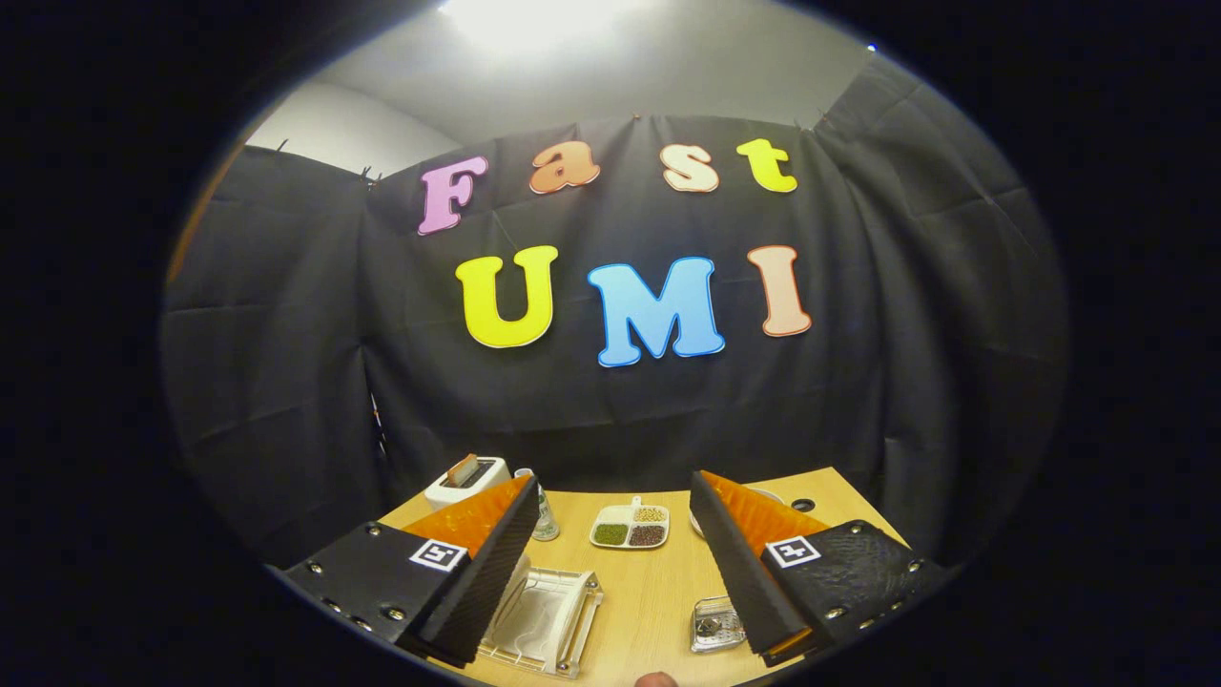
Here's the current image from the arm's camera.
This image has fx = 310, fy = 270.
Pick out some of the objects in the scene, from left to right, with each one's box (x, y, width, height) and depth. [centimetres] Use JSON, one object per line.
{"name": "pink letter F", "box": [418, 156, 70, 79], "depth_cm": 74.8}
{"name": "bread slice", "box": [446, 453, 33, 34], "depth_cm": 52.3}
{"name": "yellow letter U", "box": [455, 245, 103, 103], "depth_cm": 78.0}
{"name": "clear glass bottle", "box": [514, 468, 46, 73], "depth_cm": 51.4}
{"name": "blue letter M", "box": [588, 257, 137, 110], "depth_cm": 80.1}
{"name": "white divided dish", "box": [589, 495, 81, 55], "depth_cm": 59.6}

